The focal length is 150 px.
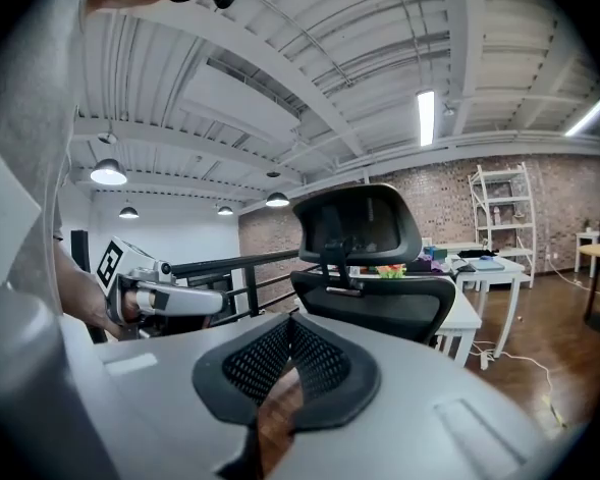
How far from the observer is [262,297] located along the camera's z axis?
19.399 ft

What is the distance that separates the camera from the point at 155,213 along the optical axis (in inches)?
152.95

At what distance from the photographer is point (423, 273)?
97.2cm

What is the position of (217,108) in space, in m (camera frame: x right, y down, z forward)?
(-0.962, -1.567, 1.354)

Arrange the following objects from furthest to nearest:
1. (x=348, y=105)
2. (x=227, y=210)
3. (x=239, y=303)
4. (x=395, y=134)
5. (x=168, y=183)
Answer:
(x=239, y=303), (x=227, y=210), (x=168, y=183), (x=395, y=134), (x=348, y=105)

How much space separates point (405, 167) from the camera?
270.7cm

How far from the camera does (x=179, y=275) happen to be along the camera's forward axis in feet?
2.59

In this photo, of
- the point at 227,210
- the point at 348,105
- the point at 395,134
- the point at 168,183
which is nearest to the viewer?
the point at 348,105

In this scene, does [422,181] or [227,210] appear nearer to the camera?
[422,181]

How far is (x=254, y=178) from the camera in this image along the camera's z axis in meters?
4.33

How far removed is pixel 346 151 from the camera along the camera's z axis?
122.13 inches

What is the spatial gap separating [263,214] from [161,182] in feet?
11.38

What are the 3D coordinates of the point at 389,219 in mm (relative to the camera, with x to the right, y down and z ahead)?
(200, -45, 318)

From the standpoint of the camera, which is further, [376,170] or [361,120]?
[376,170]

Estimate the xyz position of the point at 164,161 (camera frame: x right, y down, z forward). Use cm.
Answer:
(-295.4, -173.8, 247.4)

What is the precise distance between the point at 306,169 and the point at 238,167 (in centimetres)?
181.4

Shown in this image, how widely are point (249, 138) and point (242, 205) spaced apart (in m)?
4.18

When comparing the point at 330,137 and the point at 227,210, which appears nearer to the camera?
the point at 330,137

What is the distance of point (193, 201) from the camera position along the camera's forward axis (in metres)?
4.91

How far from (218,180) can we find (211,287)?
175.14 inches

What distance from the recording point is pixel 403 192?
111.03 inches

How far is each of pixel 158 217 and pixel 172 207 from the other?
0.61 meters

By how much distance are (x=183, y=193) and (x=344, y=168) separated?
5211mm
